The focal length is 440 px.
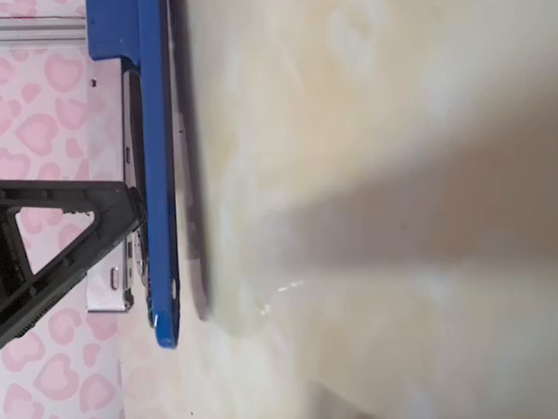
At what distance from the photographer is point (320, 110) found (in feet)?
0.27

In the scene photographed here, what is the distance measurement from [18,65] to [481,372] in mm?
863

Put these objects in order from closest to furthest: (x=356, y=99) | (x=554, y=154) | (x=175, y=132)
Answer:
(x=554, y=154) → (x=356, y=99) → (x=175, y=132)

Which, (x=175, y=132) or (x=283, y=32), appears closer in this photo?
(x=283, y=32)

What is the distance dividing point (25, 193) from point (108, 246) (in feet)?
0.12

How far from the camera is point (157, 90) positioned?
148 mm

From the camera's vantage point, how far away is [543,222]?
51mm

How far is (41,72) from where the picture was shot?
0.73m

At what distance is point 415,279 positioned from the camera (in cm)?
6.6

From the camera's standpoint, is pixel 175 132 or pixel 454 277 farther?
pixel 175 132

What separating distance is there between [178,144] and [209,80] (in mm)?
50

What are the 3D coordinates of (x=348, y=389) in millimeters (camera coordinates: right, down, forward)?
(11, 29, 83)

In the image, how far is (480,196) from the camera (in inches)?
2.21

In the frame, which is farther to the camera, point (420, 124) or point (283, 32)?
point (283, 32)

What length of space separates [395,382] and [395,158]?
31 mm

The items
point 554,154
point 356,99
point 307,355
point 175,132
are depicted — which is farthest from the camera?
point 175,132

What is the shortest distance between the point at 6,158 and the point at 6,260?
0.66 meters

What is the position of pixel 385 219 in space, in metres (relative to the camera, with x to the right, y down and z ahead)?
(0.014, 0.001, 0.070)

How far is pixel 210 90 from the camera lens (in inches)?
5.12

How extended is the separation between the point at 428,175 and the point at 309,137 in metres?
0.03

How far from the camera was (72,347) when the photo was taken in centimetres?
70.8

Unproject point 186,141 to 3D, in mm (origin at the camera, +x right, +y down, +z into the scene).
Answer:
(-35, -24, 160)

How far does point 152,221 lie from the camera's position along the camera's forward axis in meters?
0.15
